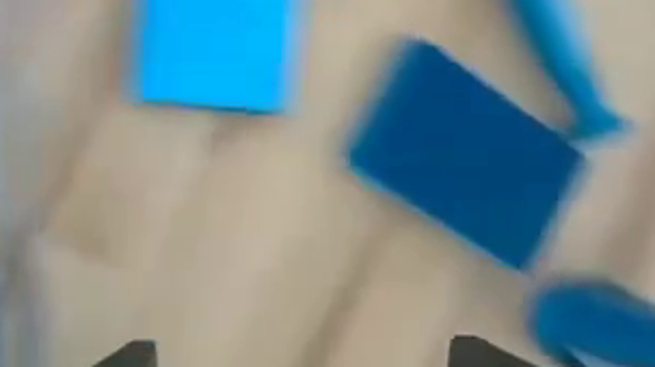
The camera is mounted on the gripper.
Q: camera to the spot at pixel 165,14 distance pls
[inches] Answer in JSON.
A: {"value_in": 10.8}
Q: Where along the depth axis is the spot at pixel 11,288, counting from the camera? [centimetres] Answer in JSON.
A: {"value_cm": 27.1}
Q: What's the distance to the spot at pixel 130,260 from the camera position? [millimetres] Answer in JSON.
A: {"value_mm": 288}
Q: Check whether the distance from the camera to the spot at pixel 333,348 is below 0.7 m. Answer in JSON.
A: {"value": true}
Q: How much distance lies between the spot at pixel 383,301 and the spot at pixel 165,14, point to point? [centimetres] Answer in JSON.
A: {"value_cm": 16.1}
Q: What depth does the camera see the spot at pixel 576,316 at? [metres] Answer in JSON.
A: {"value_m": 0.337}
